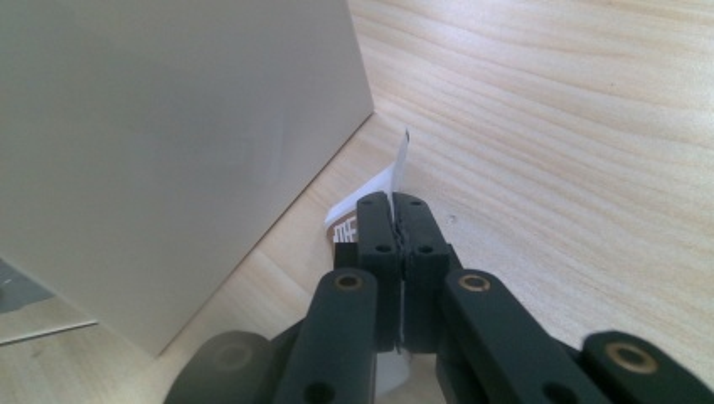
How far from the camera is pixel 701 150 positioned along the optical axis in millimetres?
120

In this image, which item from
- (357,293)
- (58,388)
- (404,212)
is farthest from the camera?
(58,388)

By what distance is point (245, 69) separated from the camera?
99mm

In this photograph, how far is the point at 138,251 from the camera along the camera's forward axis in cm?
9.9

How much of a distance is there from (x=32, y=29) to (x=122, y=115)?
0.068 feet

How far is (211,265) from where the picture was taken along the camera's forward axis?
12.4 cm

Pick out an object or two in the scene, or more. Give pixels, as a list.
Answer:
- small white-and-brown snack packet [361,199]

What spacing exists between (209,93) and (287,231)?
2.44 inches

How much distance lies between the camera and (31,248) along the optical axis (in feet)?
0.256

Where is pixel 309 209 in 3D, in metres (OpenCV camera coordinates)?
(-0.019, 0.003, 0.144)

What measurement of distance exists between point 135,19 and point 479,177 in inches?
4.40

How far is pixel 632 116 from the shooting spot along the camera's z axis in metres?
0.131

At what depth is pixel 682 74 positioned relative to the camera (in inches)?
5.31

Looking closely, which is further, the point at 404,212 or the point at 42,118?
the point at 404,212

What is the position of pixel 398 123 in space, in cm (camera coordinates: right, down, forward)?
(1.8, -3.3, 15.6)

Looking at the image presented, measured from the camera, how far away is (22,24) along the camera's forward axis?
6.2 centimetres

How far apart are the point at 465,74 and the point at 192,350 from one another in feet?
0.505

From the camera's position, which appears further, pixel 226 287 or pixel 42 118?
pixel 226 287
